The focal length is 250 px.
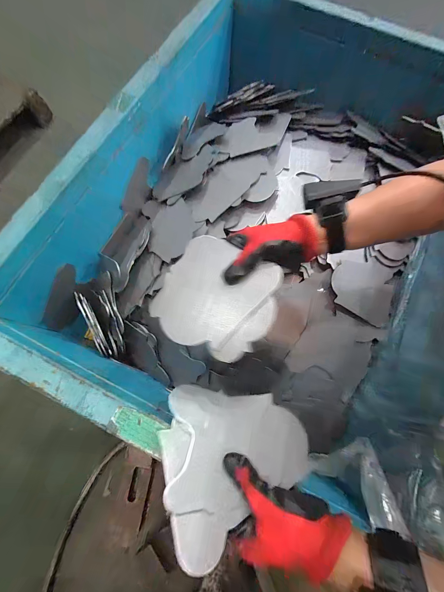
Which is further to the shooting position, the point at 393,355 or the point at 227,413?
the point at 393,355

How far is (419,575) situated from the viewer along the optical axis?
19.2 centimetres

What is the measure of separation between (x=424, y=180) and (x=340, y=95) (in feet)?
1.985

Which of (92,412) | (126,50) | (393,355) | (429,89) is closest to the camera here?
(92,412)

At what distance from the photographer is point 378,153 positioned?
0.637m

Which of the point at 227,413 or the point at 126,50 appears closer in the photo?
the point at 227,413

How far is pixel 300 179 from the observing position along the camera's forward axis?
60.9cm

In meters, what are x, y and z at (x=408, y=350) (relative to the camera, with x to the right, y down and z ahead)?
(0.322, 0.095, 0.429)

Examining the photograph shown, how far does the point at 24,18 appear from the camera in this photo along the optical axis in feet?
3.108

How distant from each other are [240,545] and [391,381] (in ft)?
1.176

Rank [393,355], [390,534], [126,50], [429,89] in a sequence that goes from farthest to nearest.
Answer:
[126,50] → [429,89] → [393,355] → [390,534]

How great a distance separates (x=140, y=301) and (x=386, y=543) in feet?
1.646

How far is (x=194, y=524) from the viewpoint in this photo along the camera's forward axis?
0.235 meters

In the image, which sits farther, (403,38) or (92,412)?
(403,38)

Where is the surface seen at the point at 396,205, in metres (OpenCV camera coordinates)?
(0.201, -0.105, 0.286)

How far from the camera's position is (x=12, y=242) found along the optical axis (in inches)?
14.96

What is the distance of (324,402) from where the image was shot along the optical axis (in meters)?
0.493

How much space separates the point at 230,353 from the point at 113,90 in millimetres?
1366

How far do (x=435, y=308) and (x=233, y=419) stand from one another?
0.391 meters

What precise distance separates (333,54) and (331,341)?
750 mm

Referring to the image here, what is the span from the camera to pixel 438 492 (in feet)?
0.988

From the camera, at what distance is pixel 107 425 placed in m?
0.305

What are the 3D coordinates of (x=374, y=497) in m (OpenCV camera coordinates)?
(0.194, 0.255, 0.314)
